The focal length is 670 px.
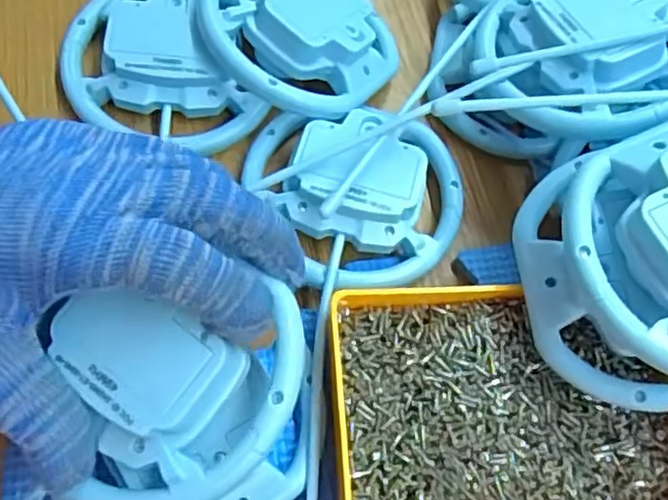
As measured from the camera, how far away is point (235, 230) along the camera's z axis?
0.228 metres

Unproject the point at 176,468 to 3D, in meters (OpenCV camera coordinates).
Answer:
(-0.050, 0.069, 0.225)

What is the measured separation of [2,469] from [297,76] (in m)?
0.204

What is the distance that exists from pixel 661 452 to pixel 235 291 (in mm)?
186

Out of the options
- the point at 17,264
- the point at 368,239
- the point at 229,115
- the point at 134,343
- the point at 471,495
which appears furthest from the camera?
the point at 229,115

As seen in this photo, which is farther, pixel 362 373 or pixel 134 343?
pixel 362 373

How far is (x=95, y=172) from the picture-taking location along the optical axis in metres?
0.219

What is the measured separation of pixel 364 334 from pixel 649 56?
171 mm

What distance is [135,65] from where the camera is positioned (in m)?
0.310

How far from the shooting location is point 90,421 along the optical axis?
224mm

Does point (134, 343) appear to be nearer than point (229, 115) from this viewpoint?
Yes

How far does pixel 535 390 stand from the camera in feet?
0.890

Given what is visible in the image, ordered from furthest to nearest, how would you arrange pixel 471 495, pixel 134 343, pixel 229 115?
1. pixel 229 115
2. pixel 471 495
3. pixel 134 343

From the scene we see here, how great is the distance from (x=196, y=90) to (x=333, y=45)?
0.069 metres

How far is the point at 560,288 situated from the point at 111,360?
0.167 metres

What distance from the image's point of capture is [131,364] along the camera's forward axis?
0.228 meters

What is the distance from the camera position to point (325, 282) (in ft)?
0.971

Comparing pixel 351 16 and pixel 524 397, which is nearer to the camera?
pixel 524 397

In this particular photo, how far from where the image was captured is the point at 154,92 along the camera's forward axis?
316mm

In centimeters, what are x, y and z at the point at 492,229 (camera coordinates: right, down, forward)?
(8.5, -1.1, 35.3)

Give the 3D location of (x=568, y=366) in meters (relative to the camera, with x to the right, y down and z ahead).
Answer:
(0.092, 0.045, 0.261)

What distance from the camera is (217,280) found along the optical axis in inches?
8.34

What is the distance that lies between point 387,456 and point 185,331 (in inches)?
3.51
